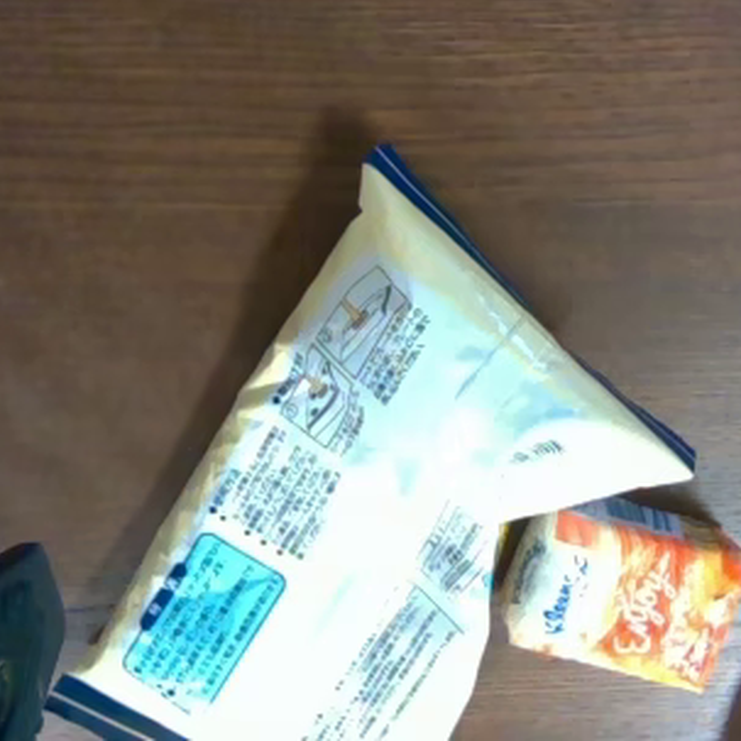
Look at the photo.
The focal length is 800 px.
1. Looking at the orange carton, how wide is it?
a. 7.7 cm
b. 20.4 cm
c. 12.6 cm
a
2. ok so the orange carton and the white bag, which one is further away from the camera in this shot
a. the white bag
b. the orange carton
b
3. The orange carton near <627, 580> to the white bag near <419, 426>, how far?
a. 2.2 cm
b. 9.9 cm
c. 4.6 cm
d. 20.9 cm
b
